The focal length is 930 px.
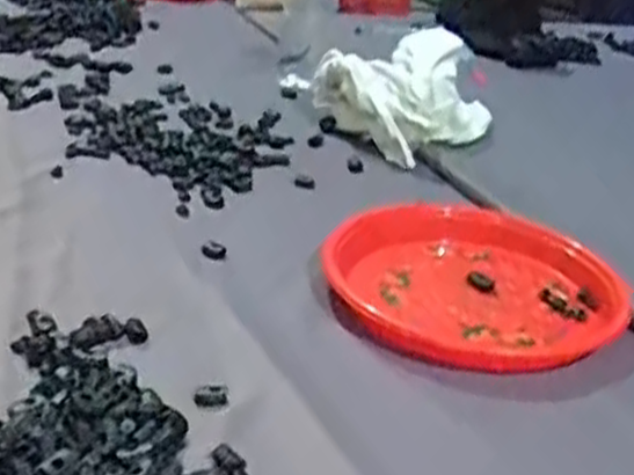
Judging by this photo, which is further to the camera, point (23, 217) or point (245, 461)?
point (23, 217)

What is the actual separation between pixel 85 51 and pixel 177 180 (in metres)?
0.50

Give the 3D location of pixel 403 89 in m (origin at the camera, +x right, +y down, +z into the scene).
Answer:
(0.103, -0.174, 1.088)

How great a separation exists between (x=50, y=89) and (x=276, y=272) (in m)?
0.53

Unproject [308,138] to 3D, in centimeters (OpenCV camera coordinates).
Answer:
(-1.0, -12.2, 113.8)

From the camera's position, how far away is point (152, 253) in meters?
0.82

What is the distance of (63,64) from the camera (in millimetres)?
1314

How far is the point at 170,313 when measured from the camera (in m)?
0.72

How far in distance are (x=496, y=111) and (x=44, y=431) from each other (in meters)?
1.32

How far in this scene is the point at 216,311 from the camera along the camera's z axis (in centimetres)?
73.3

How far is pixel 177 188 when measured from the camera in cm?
94.8

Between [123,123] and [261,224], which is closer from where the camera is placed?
[261,224]

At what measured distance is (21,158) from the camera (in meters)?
0.98

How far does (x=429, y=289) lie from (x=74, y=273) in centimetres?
29.8

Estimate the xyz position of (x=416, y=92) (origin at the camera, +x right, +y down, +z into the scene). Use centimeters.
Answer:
(12.0, -17.5, 110.5)

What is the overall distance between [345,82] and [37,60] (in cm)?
47.0

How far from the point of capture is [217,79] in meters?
1.34

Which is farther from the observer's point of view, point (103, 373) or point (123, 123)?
point (123, 123)

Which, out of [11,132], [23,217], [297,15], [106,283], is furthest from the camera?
[297,15]

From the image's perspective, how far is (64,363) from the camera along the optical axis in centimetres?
63.8

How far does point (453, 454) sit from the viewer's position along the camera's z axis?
0.58 metres

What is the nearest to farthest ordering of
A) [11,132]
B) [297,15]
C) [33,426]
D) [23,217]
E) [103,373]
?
[33,426], [103,373], [23,217], [11,132], [297,15]

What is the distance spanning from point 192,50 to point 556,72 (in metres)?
0.60
